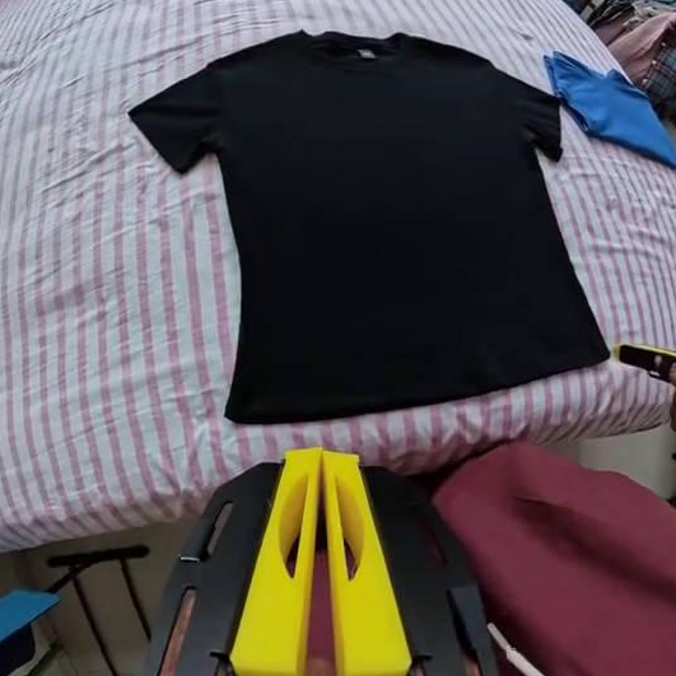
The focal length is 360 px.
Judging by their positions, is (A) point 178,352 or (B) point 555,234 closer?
(A) point 178,352

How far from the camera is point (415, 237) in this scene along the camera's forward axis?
0.493 meters

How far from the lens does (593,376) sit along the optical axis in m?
0.484

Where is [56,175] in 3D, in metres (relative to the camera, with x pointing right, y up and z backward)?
(-0.457, 0.323, -0.485)

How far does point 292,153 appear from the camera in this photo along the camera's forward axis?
50.4cm

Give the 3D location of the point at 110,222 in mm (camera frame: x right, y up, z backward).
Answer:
(-327, 196, -471)

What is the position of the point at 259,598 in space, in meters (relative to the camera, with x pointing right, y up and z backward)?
(-0.016, -0.053, -0.059)

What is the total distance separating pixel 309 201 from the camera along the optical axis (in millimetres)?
489

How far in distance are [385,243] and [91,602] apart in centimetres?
130.6

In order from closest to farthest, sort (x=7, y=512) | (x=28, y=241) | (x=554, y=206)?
(x=7, y=512) < (x=28, y=241) < (x=554, y=206)

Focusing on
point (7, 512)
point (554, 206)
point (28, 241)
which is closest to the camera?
point (7, 512)

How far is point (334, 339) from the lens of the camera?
45.0 cm

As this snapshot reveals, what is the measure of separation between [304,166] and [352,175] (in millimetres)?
66

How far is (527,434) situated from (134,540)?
3.498ft

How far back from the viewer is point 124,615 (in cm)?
75.9

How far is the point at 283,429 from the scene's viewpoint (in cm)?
42.6

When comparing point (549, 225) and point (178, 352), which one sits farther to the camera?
point (549, 225)

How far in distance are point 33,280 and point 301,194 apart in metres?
0.420

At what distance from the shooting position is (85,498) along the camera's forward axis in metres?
0.379

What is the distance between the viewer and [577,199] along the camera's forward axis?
55.7 centimetres

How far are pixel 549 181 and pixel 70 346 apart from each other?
2.615 ft

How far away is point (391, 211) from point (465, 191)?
0.127 metres
